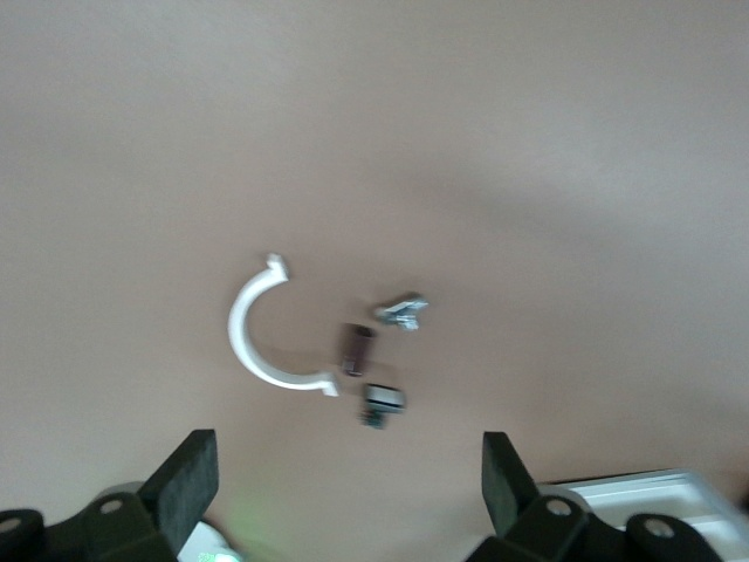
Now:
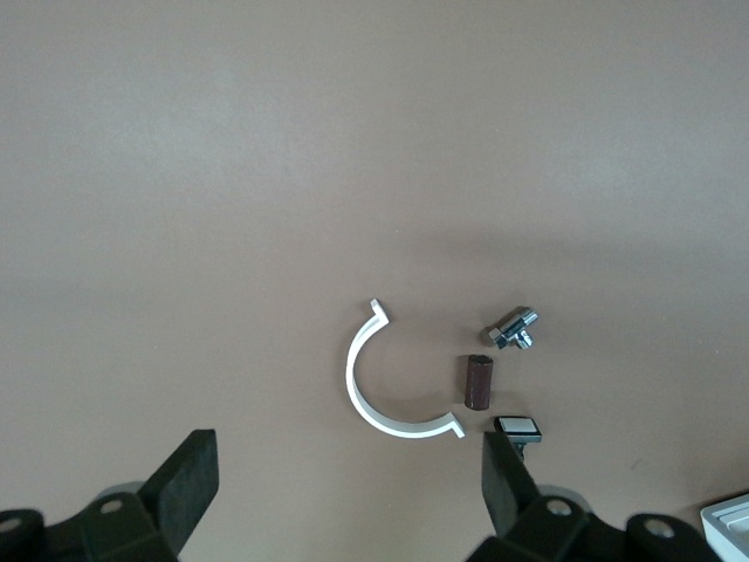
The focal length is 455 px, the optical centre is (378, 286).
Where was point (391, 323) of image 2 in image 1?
[289, 281]
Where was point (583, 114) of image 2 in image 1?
[516, 127]
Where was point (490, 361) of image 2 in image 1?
[374, 335]
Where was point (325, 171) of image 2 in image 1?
[251, 114]
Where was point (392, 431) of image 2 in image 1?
[267, 377]
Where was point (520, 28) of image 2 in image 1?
[479, 23]
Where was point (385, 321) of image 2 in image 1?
[284, 277]
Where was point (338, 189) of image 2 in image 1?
[261, 136]
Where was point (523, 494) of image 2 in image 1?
on the gripper
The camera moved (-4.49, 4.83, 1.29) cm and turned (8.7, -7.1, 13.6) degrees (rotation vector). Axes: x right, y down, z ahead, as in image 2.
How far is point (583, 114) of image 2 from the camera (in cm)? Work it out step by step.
Same point in image 1: (516, 127)
Lens distortion: small
With the camera's turn undone = (516, 127) rotated by (-8.7, 7.1, -13.6) degrees = (538, 162)
Parallax in y = 162 − 114 = 48 px
Pixels from centre = 162 − 286 = -124 px
Depth = (focal length × move down − pixels from centre × move ahead) / parallax = (455 × 4.83 − (-124) × 1.29) / 48 = (2197.65 − (-159.96)) / 48 = 2357.61 / 48 = 49.1 cm
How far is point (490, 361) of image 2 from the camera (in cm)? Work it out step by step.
Same point in image 1: (374, 335)
Lens distortion: small
With the camera's turn undone = (374, 335) rotated by (-8.7, 7.1, -13.6) degrees = (451, 399)
Parallax in x = 451 − 490 = -39 px
Pixels from centre = 451 − 378 = 73 px
Depth = (focal length × move right − pixels from centre × move ahead) / parallax = (455 × (-4.49) − 73 × 1.29) / (-39) = (-2042.95 − 94.17) / (-39) = -2137.12 / (-39) = 54.8 cm
